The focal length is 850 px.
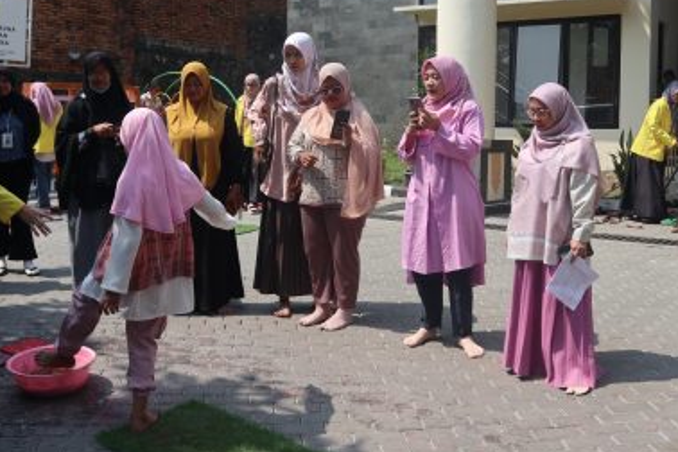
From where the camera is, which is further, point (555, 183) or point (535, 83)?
point (535, 83)

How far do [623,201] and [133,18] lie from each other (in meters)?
9.94

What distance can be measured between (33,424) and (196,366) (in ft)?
3.79

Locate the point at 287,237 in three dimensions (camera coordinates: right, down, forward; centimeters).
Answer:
(-38, 8, 633)

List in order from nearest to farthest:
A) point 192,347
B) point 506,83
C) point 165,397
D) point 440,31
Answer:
point 165,397 < point 192,347 < point 440,31 < point 506,83

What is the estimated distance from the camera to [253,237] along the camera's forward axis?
10.4 metres

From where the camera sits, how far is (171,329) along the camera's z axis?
6095 mm

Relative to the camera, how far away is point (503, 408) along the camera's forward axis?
4573 mm

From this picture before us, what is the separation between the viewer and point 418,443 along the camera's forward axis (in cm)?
410

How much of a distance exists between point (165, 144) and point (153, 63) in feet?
44.5

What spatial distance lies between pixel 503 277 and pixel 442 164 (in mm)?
2932

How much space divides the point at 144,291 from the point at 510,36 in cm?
1143

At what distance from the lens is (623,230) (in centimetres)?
1077

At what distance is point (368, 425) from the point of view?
4.31 metres

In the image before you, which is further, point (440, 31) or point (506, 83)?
point (506, 83)

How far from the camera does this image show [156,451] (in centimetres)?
396

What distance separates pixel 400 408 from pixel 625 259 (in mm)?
5306

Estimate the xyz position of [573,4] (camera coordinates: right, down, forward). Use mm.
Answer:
(3668, -3470, 13171)

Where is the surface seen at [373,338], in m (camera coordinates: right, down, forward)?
(0.24, 0.76, 5.88)

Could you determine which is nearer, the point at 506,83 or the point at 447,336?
the point at 447,336

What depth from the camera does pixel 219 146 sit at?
622cm

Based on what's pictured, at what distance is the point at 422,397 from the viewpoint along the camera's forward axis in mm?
4717

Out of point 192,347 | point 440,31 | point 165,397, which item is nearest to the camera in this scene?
point 165,397
